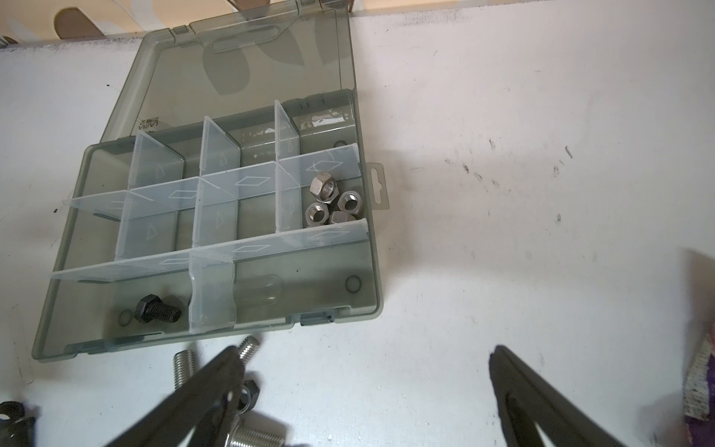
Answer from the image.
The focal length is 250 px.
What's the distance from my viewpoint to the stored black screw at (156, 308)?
Maybe 246 mm.
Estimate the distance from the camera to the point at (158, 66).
Looks like 381 mm.
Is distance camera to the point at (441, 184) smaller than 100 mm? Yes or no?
No.
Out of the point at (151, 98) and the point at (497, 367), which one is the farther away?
The point at (151, 98) is farther.
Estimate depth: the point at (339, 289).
Roughly 236 mm.
